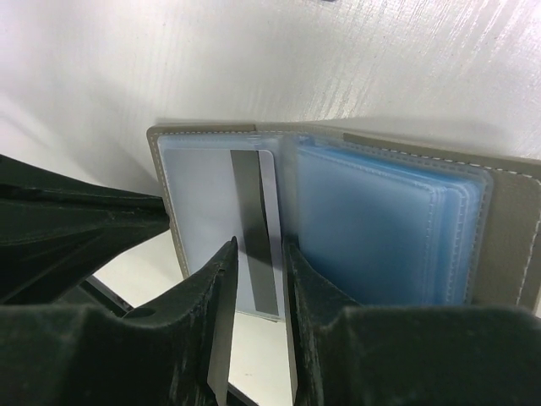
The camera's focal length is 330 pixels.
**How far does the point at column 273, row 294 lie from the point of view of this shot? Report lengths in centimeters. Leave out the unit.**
15.6

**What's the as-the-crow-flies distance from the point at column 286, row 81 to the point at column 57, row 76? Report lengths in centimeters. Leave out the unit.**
14.2

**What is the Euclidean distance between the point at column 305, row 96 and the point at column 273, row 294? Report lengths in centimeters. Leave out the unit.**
9.0

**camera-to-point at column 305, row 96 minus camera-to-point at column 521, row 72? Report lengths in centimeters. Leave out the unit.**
3.1

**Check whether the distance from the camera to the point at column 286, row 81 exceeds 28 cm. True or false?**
False

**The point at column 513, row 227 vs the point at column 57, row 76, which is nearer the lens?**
point at column 513, row 227

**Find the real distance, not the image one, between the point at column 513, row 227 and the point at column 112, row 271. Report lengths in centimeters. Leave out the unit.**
24.6

